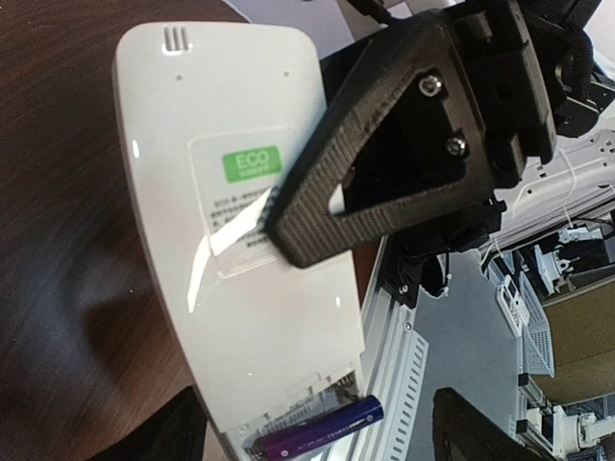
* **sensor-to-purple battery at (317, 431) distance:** 8.9 centimeters
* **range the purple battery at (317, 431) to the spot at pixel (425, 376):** 33.2 centimeters
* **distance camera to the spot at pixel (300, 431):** 8.7 centimeters
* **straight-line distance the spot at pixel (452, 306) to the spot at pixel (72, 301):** 49.2 centimeters
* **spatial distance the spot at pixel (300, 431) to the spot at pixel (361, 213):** 6.8 centimeters
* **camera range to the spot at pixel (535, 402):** 59.5 centimeters
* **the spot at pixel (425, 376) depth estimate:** 36.9 centimeters
